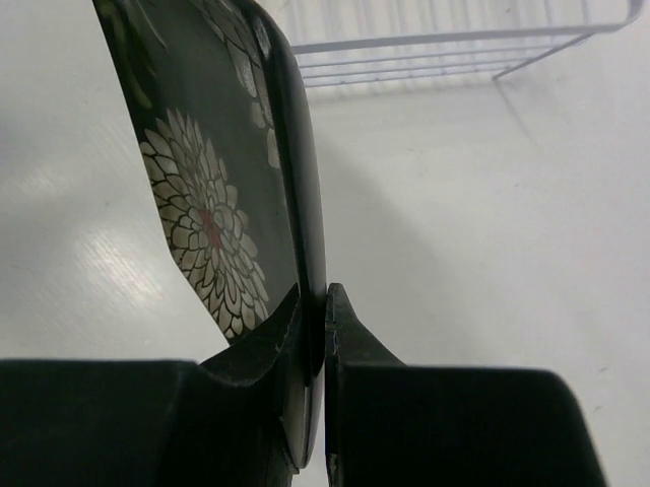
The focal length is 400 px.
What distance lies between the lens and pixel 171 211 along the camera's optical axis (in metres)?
0.259

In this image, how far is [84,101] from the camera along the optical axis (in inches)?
11.83

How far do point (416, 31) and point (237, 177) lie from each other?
268 millimetres

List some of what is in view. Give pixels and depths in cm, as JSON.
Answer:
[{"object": "plate", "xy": [208, 194], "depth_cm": 21.4}]

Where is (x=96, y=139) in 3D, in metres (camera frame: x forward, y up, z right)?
(0.301, 0.078, -0.180)

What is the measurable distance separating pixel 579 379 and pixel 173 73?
407mm

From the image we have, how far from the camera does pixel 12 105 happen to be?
29.2cm

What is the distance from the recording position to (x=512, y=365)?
353 millimetres

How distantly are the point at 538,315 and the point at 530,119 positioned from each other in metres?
0.182

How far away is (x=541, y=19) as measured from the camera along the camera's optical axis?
1.240ft

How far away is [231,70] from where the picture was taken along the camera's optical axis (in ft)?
0.438

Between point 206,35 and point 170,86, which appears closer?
point 206,35

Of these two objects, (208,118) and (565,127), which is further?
(565,127)

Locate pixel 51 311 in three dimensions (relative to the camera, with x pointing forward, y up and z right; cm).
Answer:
(29.0, -5.2, -20.7)

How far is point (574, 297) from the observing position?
368 millimetres

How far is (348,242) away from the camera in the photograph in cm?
33.3

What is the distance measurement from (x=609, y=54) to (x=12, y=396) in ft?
1.665

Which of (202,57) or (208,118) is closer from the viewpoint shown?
(202,57)
